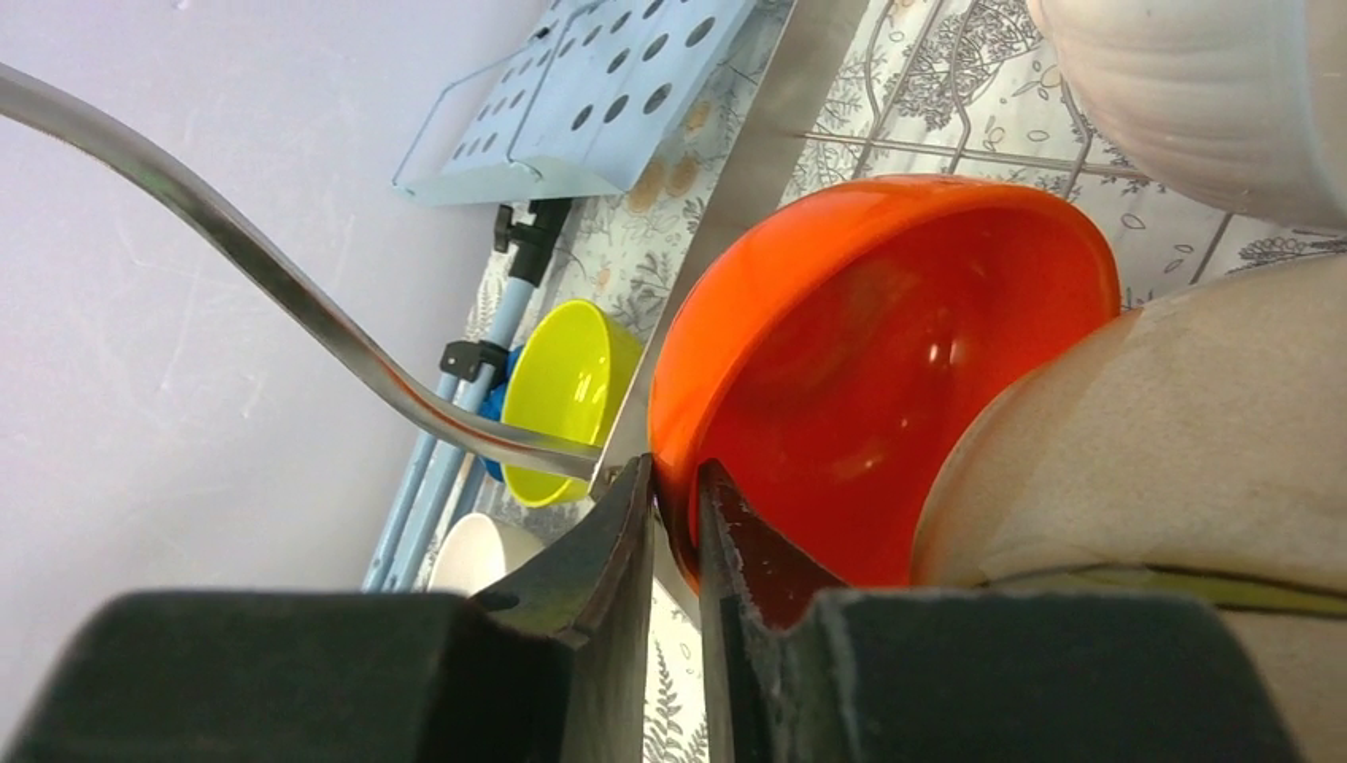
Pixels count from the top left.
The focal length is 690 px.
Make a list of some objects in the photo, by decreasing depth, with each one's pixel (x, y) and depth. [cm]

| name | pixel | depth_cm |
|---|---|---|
| light blue metal rack | [583, 105] | 42.3 |
| white bowl | [478, 550] | 42.2 |
| yellow cup | [571, 379] | 41.4 |
| white bowl | [1239, 107] | 9.7 |
| beige bowl | [1196, 441] | 6.7 |

